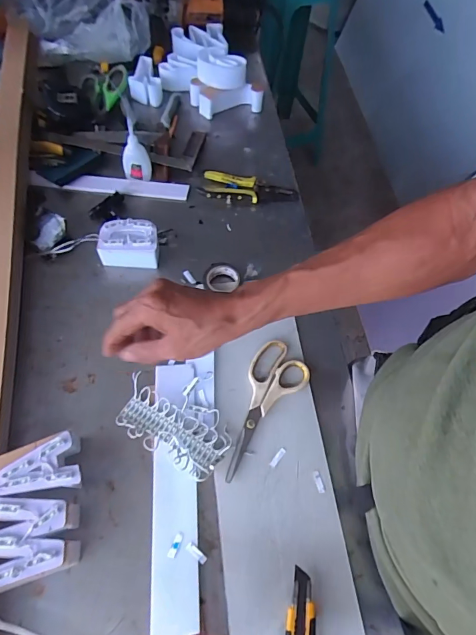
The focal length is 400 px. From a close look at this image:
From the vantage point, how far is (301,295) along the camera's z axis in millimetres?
367

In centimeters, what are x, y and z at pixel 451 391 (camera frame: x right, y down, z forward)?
(14.8, 5.1, 27.3)

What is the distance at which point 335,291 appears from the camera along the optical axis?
1.211 feet

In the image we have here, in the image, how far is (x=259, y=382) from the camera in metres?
0.524

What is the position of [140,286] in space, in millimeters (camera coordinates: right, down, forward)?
(-146, -46, 593)

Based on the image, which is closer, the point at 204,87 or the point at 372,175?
the point at 204,87

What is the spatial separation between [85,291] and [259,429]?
322 millimetres

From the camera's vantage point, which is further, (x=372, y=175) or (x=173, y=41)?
(x=372, y=175)

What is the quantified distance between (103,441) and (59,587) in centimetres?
15.0

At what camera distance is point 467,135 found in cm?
143.5

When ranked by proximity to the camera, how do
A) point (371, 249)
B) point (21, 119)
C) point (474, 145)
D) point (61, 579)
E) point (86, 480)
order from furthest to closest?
point (474, 145) → point (21, 119) → point (86, 480) → point (61, 579) → point (371, 249)

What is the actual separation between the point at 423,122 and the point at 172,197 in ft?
4.713

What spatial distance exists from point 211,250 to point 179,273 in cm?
7.0

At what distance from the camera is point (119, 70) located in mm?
781

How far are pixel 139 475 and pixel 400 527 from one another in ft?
0.980

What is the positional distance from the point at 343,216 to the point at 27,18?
4.247 feet

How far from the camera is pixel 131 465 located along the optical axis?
0.475m

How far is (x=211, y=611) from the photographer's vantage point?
414mm

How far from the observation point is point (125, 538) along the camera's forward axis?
440 mm

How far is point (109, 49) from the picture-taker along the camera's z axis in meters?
0.758

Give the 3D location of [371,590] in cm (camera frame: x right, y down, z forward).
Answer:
(14.6, 29.9, 43.4)

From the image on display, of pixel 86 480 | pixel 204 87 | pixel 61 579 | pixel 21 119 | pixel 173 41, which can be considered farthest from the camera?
pixel 173 41

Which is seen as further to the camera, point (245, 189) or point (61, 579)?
point (245, 189)
